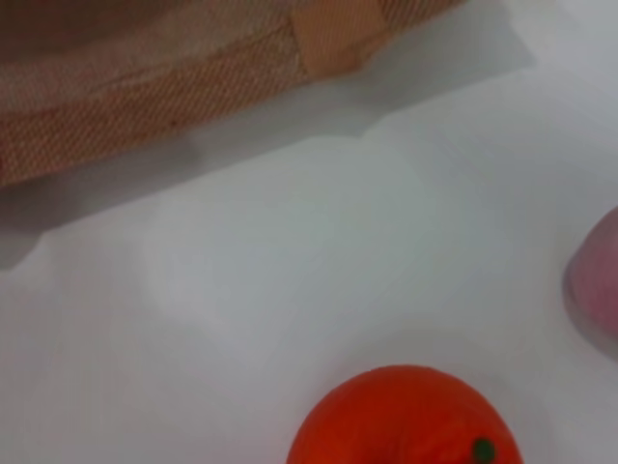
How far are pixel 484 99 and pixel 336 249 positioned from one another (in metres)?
0.108

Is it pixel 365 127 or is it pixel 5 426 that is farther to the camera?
pixel 365 127

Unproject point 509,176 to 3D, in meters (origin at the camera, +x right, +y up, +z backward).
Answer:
(0.089, 0.026, -0.271)

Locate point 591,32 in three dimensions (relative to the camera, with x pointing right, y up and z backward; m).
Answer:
(0.144, 0.105, -0.307)

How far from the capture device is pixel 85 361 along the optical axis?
0.739 feet

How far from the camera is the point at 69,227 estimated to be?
242mm

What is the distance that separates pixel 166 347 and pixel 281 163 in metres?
0.093

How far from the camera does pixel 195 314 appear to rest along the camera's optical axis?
9.27 inches

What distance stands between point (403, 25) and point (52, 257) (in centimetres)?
17.9

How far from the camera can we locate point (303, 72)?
262 mm

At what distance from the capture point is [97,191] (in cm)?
24.9

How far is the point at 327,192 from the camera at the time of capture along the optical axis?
10.21 inches

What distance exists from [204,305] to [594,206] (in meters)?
0.180

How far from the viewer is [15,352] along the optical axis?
0.733 feet

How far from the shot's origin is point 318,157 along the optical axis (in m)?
0.265

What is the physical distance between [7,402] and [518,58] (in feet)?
0.898

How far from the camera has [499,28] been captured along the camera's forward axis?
301mm

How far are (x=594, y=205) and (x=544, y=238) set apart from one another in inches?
1.21

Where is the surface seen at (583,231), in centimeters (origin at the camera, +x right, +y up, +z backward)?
(12.0, 0.1, -26.4)

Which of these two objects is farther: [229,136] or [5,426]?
[229,136]
